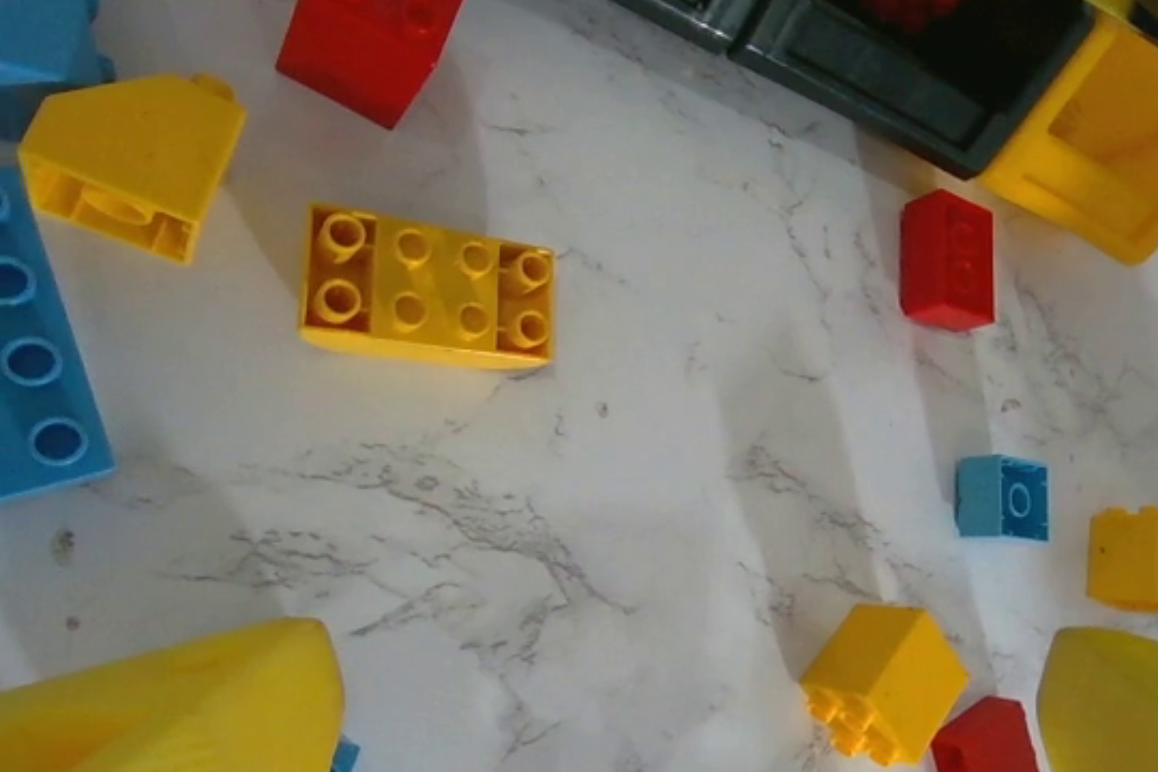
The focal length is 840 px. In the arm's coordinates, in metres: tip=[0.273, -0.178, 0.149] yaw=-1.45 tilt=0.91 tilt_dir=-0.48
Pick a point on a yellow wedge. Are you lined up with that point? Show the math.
Yellow wedge: pixel (131, 164)
Going straight down, the gripper lands at: (362, 610)
Offset right in the picture ≈ -0.060 m
Offset up in the picture ≈ 0.088 m
Picture right, in the arm's axes = (cos(yaw), sin(yaw)) = (cos(-1.45), sin(-1.45)) = (0.121, -0.993)
Picture up, in the arm's axes = (-sin(yaw), cos(yaw)) = (0.993, 0.121)
Move = offset right * picture right + offset up * picture up = -0.060 * (0.121, -0.993) + 0.088 * (0.993, 0.121) = (0.080, 0.070) m
Target = tip + move = (0.273, -0.178) + (0.080, 0.070) = (0.353, -0.108) m
Distance to move = sqrt(0.080^2 + 0.070^2) = 0.106 m
Lined up (within 0.02 m)? 0.106 >= 0.02, so no
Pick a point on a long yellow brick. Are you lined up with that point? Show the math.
Long yellow brick: pixel (427, 286)
Going straight down, the gripper lands at: (362, 610)
Offset right in the picture ≈ 0.004 m
Offset up in the picture ≈ 0.079 m
Picture right, in the arm's axes = (cos(yaw), sin(yaw)) = (cos(-1.45), sin(-1.45)) = (0.121, -0.993)
Picture up, in the arm's axes = (-sin(yaw), cos(yaw)) = (0.993, 0.121)
Move = offset right * picture right + offset up * picture up = 0.004 * (0.121, -0.993) + 0.079 * (0.993, 0.121) = (0.079, 0.006) m
Target = tip + move = (0.273, -0.178) + (0.079, 0.006) = (0.352, -0.172) m
Distance to move = sqrt(0.079^2 + 0.006^2) = 0.079 m
Lined up (within 0.02 m)? 0.079 >= 0.02, so no
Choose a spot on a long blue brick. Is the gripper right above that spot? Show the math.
Long blue brick: pixel (31, 357)
Going straight down, the gripper lands at: (362, 610)
Offset right in the picture ≈ -0.072 m
Offset up in the picture ≈ 0.049 m
Picture right, in the arm's axes = (cos(yaw), sin(yaw)) = (cos(-1.45), sin(-1.45)) = (0.121, -0.993)
Picture up, in the arm's axes = (-sin(yaw), cos(yaw)) = (0.993, 0.121)
Move = offset right * picture right + offset up * picture up = -0.072 * (0.121, -0.993) + 0.049 * (0.993, 0.121) = (0.040, 0.077) m
Target = tip + move = (0.273, -0.178) + (0.040, 0.077) = (0.313, -0.101) m
Distance to move = sqrt(0.040^2 + 0.077^2) = 0.087 m
Lined up (within 0.02 m)? 0.087 >= 0.02, so no
